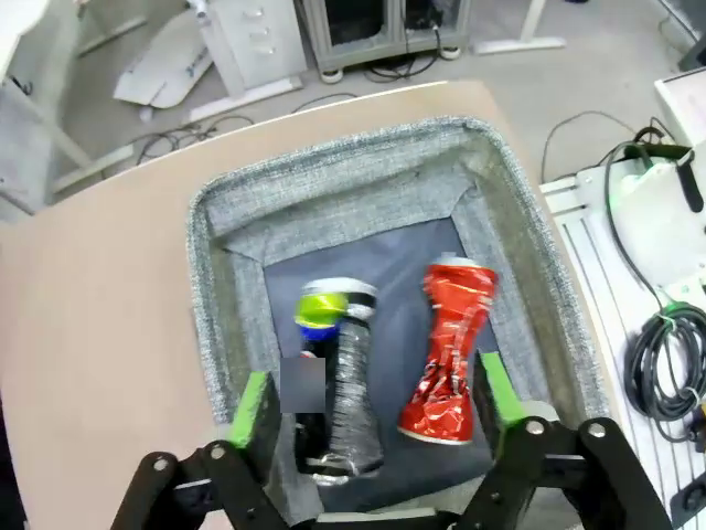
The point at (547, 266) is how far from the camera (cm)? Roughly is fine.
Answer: 23 centimetres.
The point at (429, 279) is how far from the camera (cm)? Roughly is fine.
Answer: 27 centimetres.
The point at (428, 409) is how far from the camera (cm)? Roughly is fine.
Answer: 23 centimetres.
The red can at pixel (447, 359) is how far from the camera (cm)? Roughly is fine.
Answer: 25 centimetres.
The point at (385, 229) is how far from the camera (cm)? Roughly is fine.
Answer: 31 centimetres.
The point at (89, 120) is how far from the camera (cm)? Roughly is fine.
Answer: 139 centimetres.
